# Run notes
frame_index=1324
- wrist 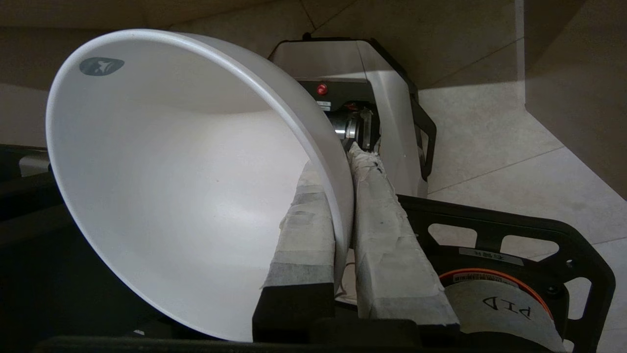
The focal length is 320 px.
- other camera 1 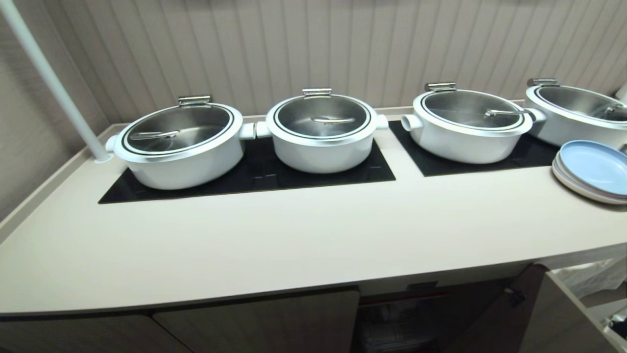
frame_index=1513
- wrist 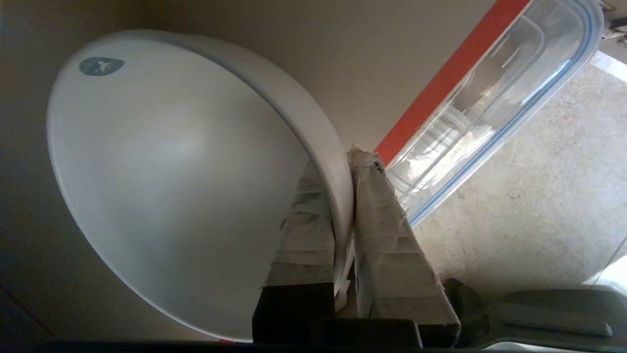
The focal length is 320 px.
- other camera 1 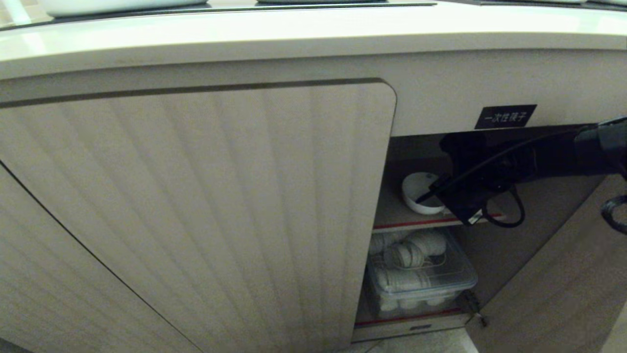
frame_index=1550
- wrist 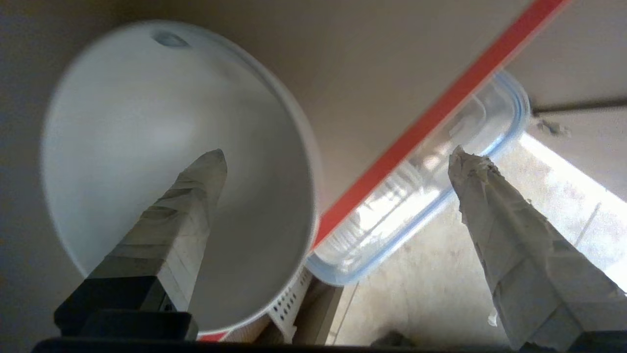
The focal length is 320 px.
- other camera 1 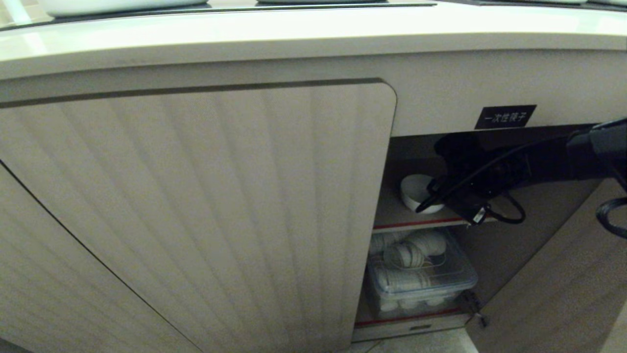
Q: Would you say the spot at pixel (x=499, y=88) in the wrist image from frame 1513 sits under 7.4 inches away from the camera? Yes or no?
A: no
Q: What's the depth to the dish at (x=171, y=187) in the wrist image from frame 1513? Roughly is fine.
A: Close to 6 inches.
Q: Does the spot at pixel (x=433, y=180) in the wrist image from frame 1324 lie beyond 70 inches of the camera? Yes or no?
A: no
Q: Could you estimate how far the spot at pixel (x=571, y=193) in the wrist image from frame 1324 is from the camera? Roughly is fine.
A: Looks like 36 inches.
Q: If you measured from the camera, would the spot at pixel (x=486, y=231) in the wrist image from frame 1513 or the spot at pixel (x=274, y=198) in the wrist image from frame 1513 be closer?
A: The spot at pixel (x=274, y=198) in the wrist image from frame 1513 is nearer the lens.
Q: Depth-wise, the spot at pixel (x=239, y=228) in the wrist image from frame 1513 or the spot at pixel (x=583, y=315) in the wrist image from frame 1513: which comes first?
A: The spot at pixel (x=239, y=228) in the wrist image from frame 1513, by the look of it.
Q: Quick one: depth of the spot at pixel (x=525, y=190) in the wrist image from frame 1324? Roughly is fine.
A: About 38 inches.
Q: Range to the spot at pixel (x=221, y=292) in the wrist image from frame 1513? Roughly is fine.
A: About 6 inches.
